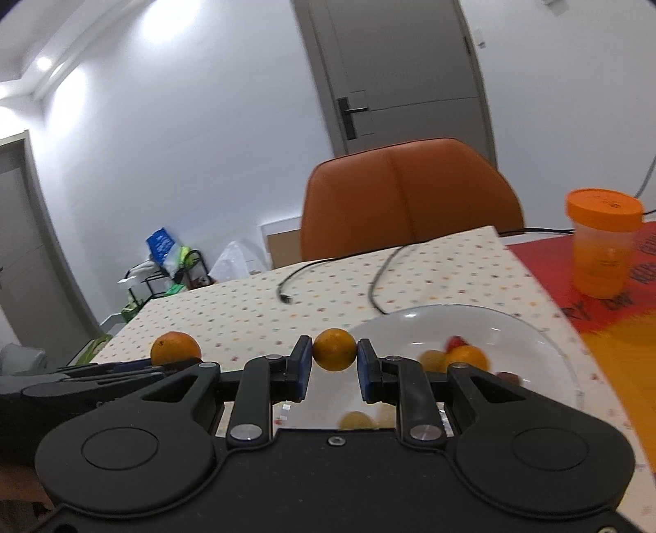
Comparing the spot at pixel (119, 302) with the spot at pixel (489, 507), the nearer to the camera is the spot at pixel (489, 507).
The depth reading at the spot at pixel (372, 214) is 0.607 m.
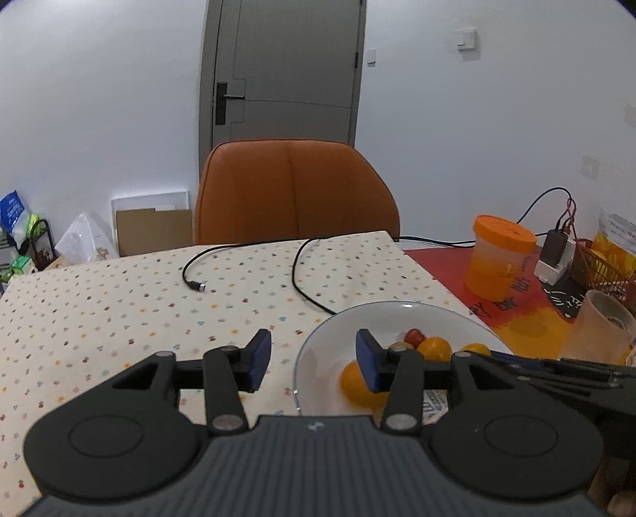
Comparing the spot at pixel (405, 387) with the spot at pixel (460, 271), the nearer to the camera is the spot at pixel (405, 387).
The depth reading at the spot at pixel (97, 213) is 1.311 m.
